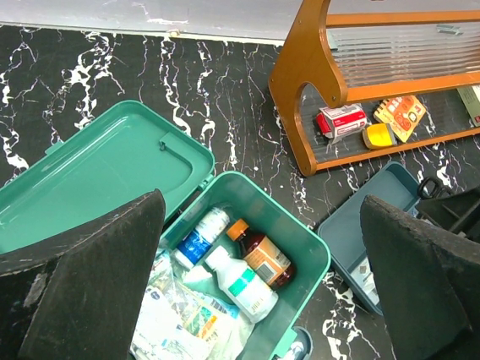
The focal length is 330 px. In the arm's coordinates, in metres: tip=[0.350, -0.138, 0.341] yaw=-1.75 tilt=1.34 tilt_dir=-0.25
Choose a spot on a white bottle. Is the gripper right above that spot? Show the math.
White bottle: pixel (239, 281)
Spot straight below the gripper: (193, 278)
Gap right in the picture ≈ 0.052 m
Gap up in the picture ≈ -0.005 m
Picture right, in the arm's axes = (cos(yaw), sin(yaw)) = (cos(-1.75), sin(-1.75)) = (-0.178, -0.984)
Picture up, in the arm's axes = (-sin(yaw), cos(yaw)) = (0.984, -0.178)
Move = gap right * picture right + gap up * picture up = 0.052 * (-0.178, -0.984) + (-0.005) * (0.984, -0.178) = (-0.014, -0.050) m
Goal = tip + move = (0.350, -0.138) + (-0.014, -0.050) = (0.336, -0.188) m
Length of the move = sqrt((-0.014)^2 + (-0.050)^2) = 0.052 m
Lined up (within 0.02 m)? 0.052 >= 0.02, so no
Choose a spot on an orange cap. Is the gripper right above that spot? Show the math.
Orange cap: pixel (239, 226)
Spot straight below the gripper: (193, 278)
Gap right in the picture ≈ 0.050 m
Gap up in the picture ≈ 0.064 m
Picture right, in the arm's axes = (cos(yaw), sin(yaw)) = (cos(-1.75), sin(-1.75)) = (-0.178, -0.984)
Picture up, in the arm's axes = (-sin(yaw), cos(yaw)) = (0.984, -0.178)
Move = gap right * picture right + gap up * picture up = 0.050 * (-0.178, -0.984) + 0.064 * (0.984, -0.178) = (0.054, -0.061) m
Goal = tip + move = (0.350, -0.138) + (0.054, -0.061) = (0.404, -0.199) m
Length of the move = sqrt(0.054^2 + (-0.061)^2) = 0.081 m
Lined up (within 0.02 m)? 0.081 >= 0.02, so no
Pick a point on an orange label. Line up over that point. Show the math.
Orange label: pixel (265, 259)
Spot straight below the gripper: (193, 278)
Gap right in the picture ≈ 0.084 m
Gap up in the picture ≈ 0.023 m
Picture right, in the arm's axes = (cos(yaw), sin(yaw)) = (cos(-1.75), sin(-1.75)) = (-0.178, -0.984)
Picture up, in the arm's axes = (-sin(yaw), cos(yaw)) = (0.984, -0.178)
Move = gap right * picture right + gap up * picture up = 0.084 * (-0.178, -0.984) + 0.023 * (0.984, -0.178) = (0.008, -0.087) m
Goal = tip + move = (0.350, -0.138) + (0.008, -0.087) = (0.358, -0.225) m
Length of the move = sqrt(0.008^2 + (-0.087)^2) = 0.087 m
Lined up already (within 0.02 m)? 0.087 >= 0.02, so no
